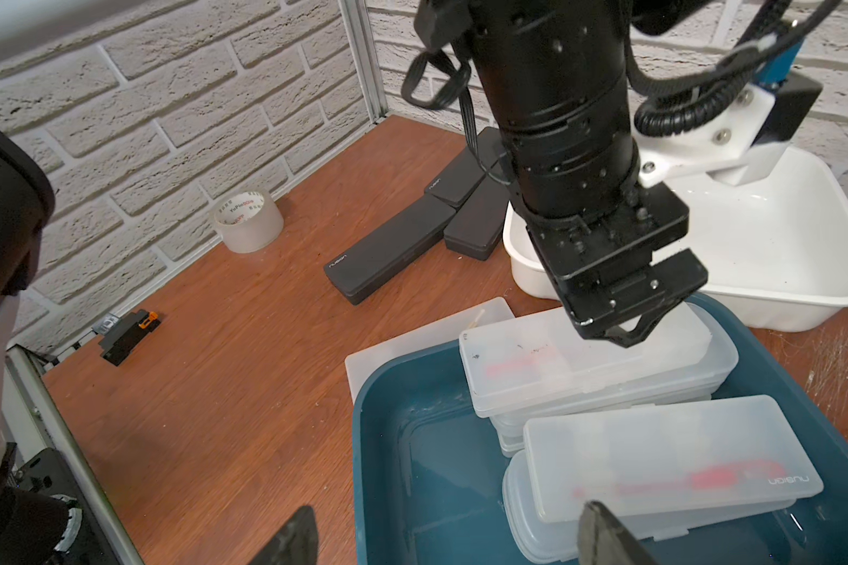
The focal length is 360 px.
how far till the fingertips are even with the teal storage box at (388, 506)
It's 150 millimetres.

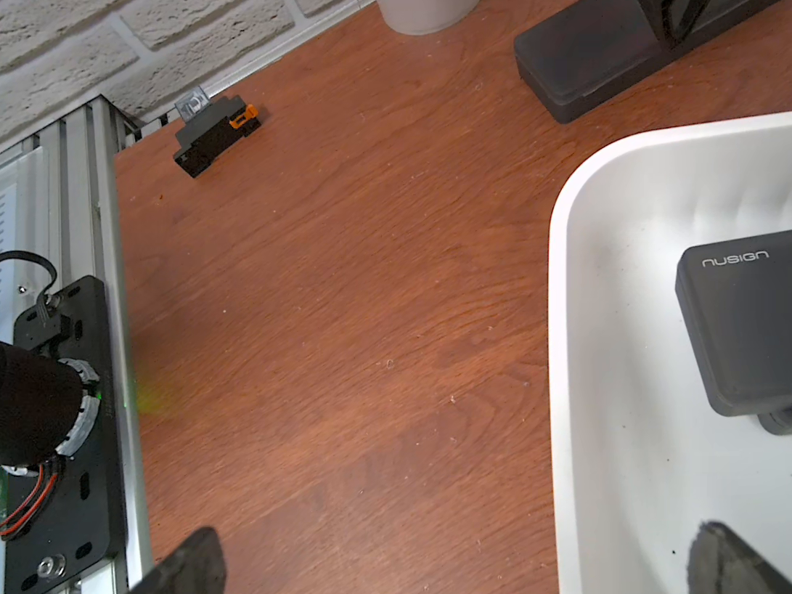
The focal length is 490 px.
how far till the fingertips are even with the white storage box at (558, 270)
It's 132 millimetres.

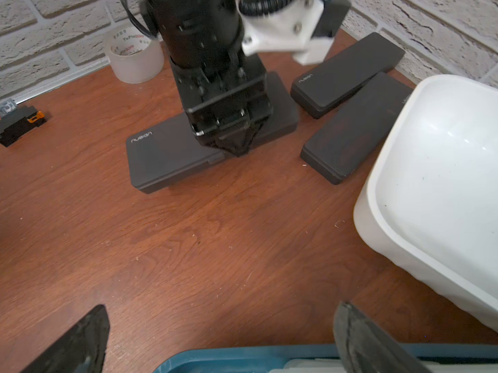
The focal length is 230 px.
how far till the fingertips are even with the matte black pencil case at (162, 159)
It's 191 millimetres.

